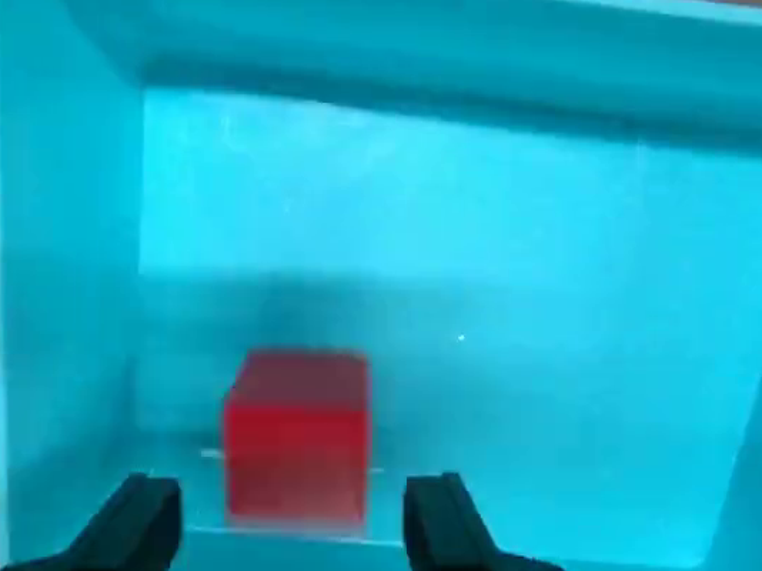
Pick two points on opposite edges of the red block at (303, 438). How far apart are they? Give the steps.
True span ~ 4.7 cm
Opposite edges: (224, 438), (368, 438)
Apparent span = 368 - 224 = 144 px
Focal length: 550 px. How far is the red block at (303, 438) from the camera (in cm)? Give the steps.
Depth = focal length * true span / apparent span = 550 * 4.7 / 144 = 18.0 cm
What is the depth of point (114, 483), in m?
0.24
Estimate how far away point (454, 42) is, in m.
0.17
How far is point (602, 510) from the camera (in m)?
0.28
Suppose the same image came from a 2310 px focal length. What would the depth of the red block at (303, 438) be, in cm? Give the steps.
Depth = focal length * true span / apparent span = 2310 * 4.7 / 144 = 75.4 cm
